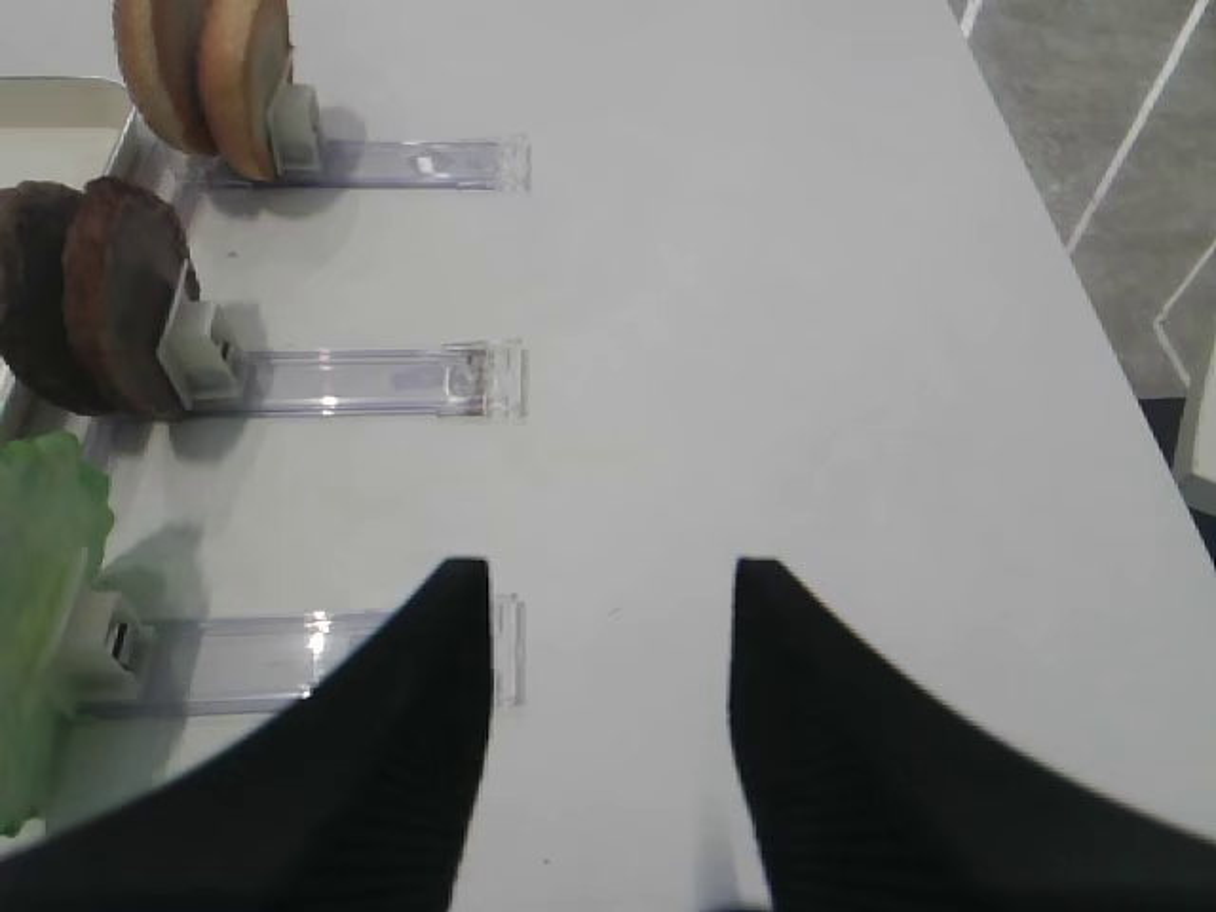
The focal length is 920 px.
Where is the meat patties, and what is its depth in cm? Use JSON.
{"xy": [95, 293], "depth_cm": 31.8}
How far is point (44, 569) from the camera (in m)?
0.284
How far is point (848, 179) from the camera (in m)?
0.494
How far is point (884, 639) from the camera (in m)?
0.344
